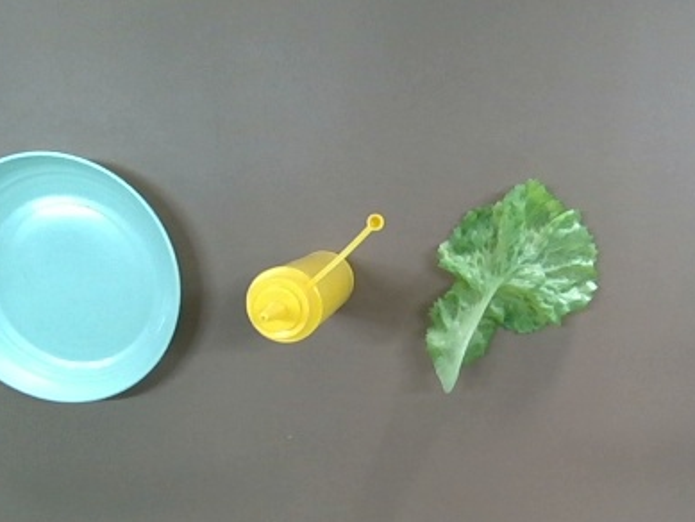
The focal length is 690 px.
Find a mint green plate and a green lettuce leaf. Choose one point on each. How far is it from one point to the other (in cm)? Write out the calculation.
Mint green plate: pixel (52, 258), depth ≈ 56.1 cm
Green lettuce leaf: pixel (522, 254), depth ≈ 54.1 cm
Difference across the image ≈ 38.1 cm
Depth difference = 56.1 - 54.1 = 2.0 cm
Total distance = √(difference across the image² + depth difference²) = √(38.1² + 2.0²) = 38.2 cm
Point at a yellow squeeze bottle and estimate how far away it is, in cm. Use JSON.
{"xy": [299, 294], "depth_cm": 41.7}
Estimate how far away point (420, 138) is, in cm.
53.7
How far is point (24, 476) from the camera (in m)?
0.61
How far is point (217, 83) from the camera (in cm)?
53.2
